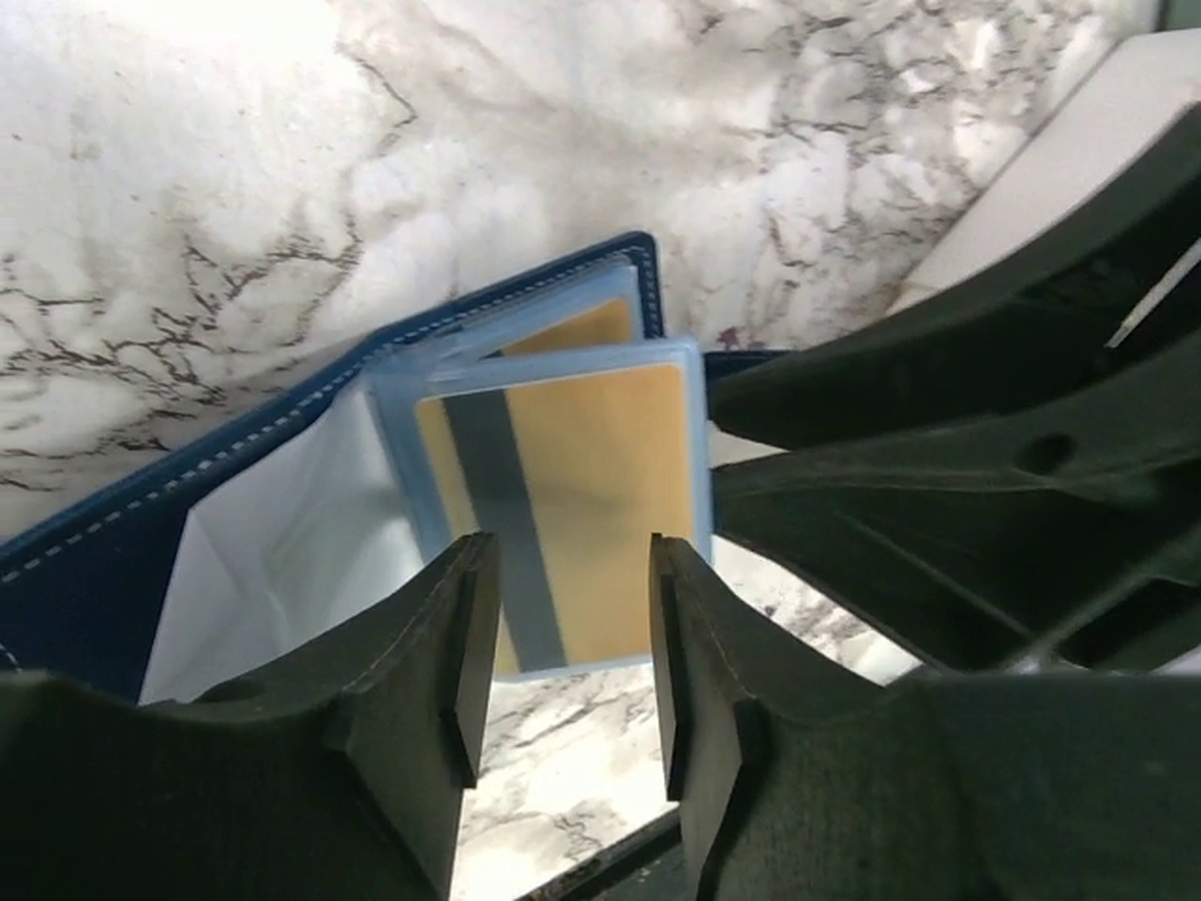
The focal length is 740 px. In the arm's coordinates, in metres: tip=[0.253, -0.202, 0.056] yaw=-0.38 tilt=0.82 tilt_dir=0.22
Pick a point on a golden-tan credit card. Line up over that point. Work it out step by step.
Golden-tan credit card: at (563, 507)
Where the gripper would land: (521, 519)
Offset right in the image ≈ 0.008 m
Offset up in the image ≈ 0.002 m
Image right, in the arm's axes = (cos(yaw), sin(yaw)) = (cos(-0.38), sin(-0.38)) = (0.929, -0.371)
Image up, in the arm's axes = (-sin(yaw), cos(yaw)) = (0.371, 0.929)
Move = offset right × image right + offset up × image up = 0.008 × (0.929, -0.371) + 0.002 × (0.371, 0.929) = (0.008, -0.001) m
Target = tip + move = (0.253, -0.202) + (0.008, -0.001) = (0.261, -0.203) m
Distance to move = √(0.008² + (-0.001)²) = 0.008 m
Lined up to begin with (within 0.02 m)? 0.008 < 0.02, so yes
